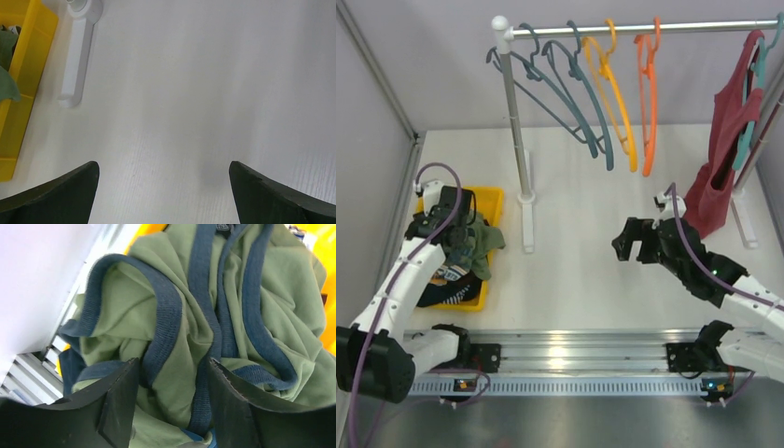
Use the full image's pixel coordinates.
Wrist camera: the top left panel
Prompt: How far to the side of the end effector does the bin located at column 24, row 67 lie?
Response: left by 10.2 inches

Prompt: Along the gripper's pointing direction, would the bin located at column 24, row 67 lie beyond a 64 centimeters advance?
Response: no

